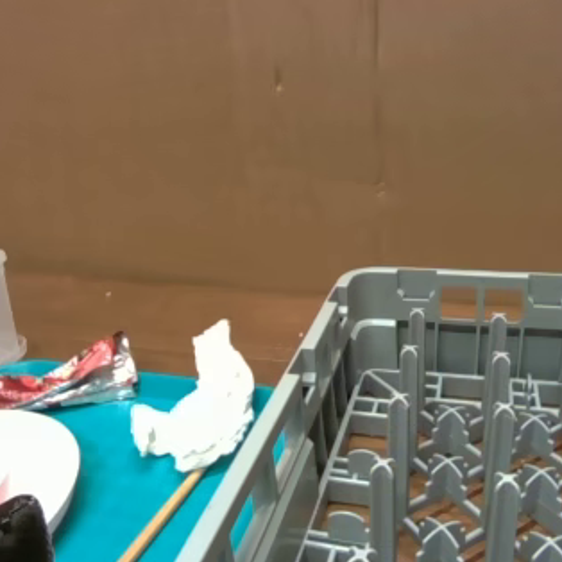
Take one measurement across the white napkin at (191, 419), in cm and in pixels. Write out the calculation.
Actual size ≈ 9.0 cm
Endpoints: (161, 453), (244, 360)
Size in pixels = √((244 − 161)² + (453 − 360)²) = 125 px
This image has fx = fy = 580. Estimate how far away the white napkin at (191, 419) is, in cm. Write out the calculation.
Depth = focal length × actual size ÷ size in pixels = 580 × 9.0 ÷ 125 = 41.8 cm
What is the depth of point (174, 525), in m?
0.347
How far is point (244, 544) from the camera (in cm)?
25.0
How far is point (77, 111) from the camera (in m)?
0.671
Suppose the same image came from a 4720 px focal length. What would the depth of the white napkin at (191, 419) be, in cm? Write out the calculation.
Depth = focal length × actual size ÷ size in pixels = 4720 × 9.0 ÷ 125 = 339.8 cm
